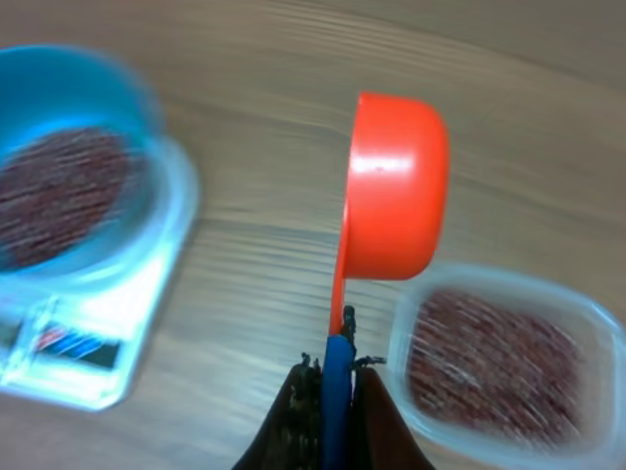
> Is the surface at (94, 85) less than 21 inches from the camera? Answer yes or no.
yes
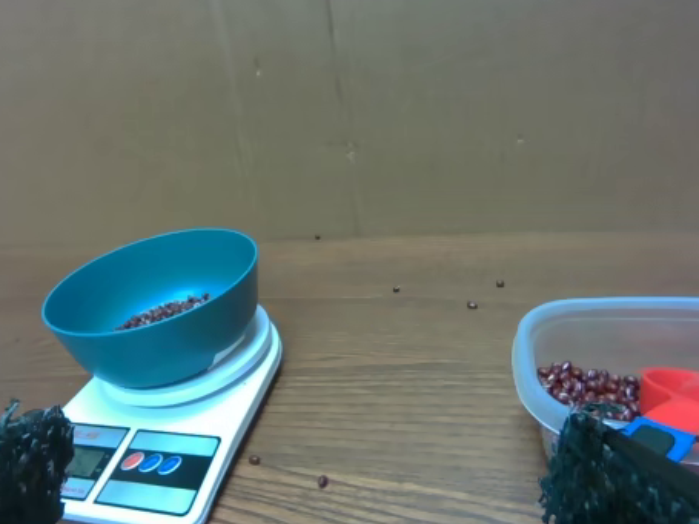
> Is the surface at (589, 8) less than 44 inches from the camera? Answer yes or no.
yes
